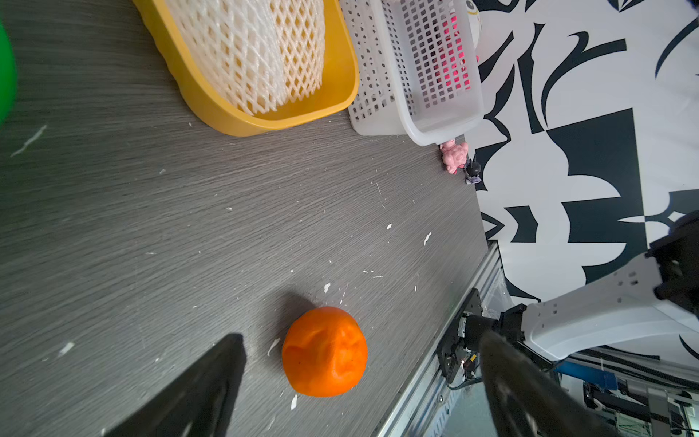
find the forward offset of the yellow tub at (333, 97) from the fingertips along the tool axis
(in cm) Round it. The gripper's remaining advance to be level with the yellow tub at (333, 97) is 20 cm.
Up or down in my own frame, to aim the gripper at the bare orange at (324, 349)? In gripper coordinates, the vertical direction toward the bare orange at (324, 349) is down.
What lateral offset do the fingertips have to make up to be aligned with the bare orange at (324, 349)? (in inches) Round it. Measured sideways from the fingers, the position of the bare orange at (324, 349) is 1 in to the left.
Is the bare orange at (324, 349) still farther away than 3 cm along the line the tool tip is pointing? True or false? True
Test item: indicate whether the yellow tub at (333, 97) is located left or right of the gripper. Aligning the TCP with the yellow tub at (333, 97) requires a shift to the left.
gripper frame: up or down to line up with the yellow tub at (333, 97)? To aim directly at the yellow tub at (333, 97), the end effector must shift, in its own frame, up.
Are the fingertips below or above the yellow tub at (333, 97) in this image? The fingertips appear below the yellow tub at (333, 97) in the image.
